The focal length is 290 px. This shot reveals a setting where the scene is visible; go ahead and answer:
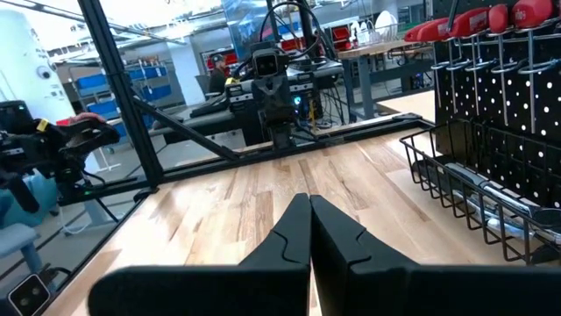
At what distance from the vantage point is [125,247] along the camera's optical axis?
18.19 inches

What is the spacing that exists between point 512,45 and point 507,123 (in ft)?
0.306

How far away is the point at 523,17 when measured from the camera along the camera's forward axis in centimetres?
26.9

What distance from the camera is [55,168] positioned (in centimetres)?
70.9

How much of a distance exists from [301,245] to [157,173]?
74.6cm

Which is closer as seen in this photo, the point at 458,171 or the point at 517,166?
the point at 517,166

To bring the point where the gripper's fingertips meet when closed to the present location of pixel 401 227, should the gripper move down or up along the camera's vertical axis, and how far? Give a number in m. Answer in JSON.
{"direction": "down", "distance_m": 0.071}

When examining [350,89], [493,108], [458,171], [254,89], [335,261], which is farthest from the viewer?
[350,89]

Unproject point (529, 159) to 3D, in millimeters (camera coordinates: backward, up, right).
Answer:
(-325, 0, 285)

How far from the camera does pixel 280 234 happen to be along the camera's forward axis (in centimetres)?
7.2

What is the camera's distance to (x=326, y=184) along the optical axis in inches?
20.65

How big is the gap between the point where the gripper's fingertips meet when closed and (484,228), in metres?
0.304

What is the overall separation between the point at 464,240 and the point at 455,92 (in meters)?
0.231

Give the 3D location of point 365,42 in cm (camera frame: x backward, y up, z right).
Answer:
(-259.5, 107.7, 73.9)

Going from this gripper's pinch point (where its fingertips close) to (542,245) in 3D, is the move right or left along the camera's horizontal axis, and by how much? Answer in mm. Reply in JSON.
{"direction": "right", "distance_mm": 247}

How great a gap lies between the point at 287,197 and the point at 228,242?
0.459ft

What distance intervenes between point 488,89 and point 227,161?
56.2 cm

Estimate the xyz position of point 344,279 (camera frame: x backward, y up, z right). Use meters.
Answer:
(-0.063, -0.027, 0.013)

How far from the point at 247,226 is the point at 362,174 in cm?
23.8

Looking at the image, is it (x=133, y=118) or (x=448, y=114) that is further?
(x=133, y=118)

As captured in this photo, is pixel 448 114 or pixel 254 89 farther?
pixel 254 89

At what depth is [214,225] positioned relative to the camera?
1.546ft

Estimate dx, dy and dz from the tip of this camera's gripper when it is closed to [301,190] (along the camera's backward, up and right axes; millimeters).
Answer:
(-413, -39, 21)

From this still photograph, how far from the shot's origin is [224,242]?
16.48 inches

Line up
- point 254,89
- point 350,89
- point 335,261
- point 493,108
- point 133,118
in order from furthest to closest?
point 350,89 → point 133,118 → point 254,89 → point 493,108 → point 335,261

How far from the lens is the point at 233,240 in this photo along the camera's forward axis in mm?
419

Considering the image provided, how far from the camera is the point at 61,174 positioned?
0.721 metres
